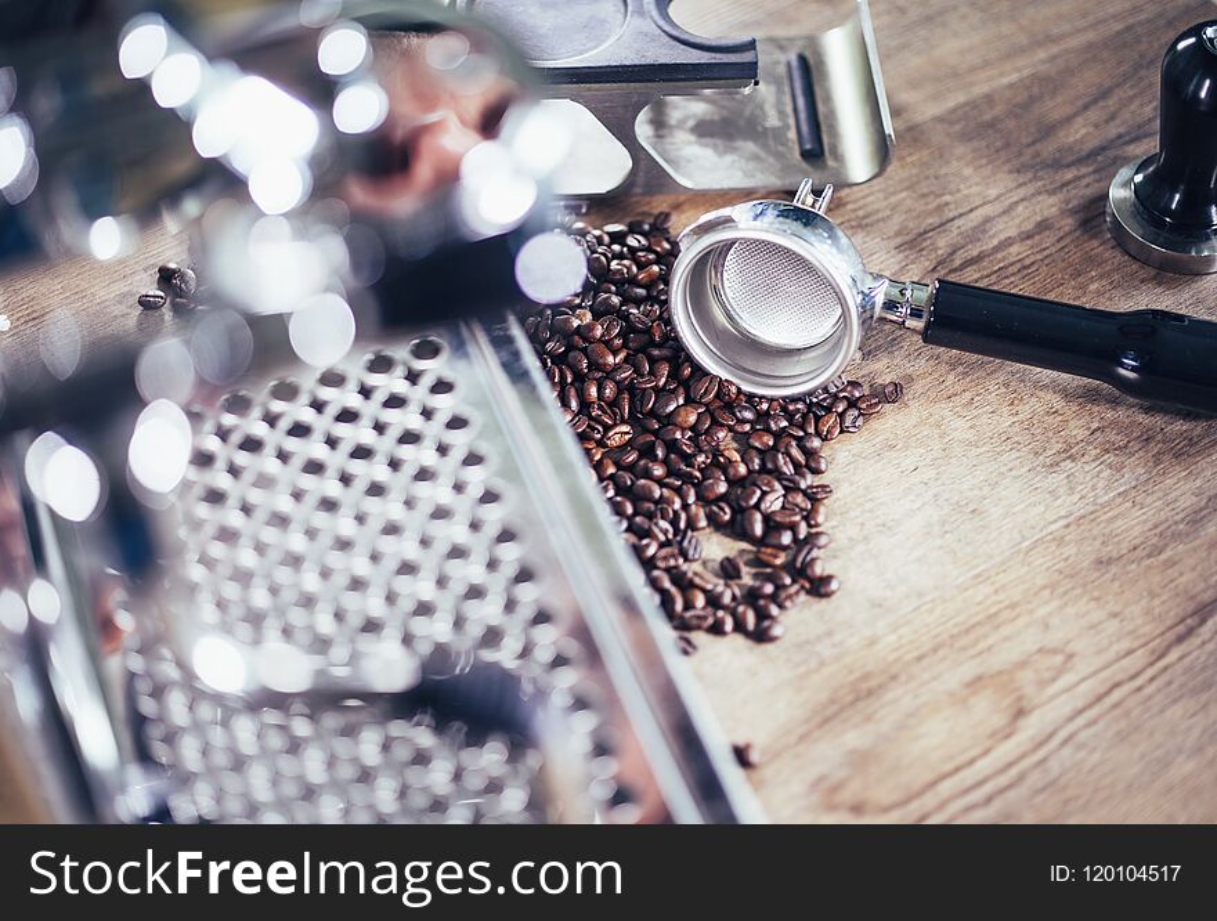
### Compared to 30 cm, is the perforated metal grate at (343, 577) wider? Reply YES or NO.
NO

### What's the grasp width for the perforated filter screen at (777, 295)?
It measures about 4.6 cm.

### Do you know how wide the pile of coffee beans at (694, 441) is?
Just about 11.1 cm.

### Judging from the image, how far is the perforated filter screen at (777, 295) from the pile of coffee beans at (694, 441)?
The distance is about 6.0 cm.

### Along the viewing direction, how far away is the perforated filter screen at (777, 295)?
Approximately 70.5 cm.

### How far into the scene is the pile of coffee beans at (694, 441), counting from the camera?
The pile of coffee beans at (694, 441) sits about 71.5 cm away.

